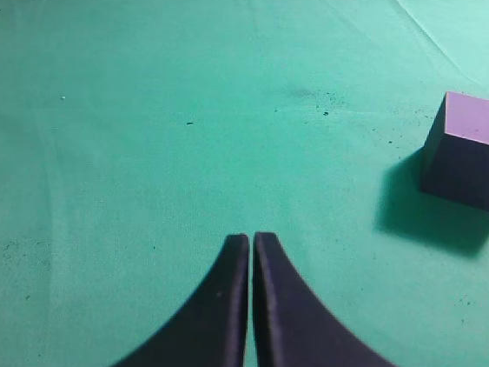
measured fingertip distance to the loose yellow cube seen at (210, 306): Not in the image.
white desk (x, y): Not in the image.
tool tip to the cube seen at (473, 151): 0.242 m.
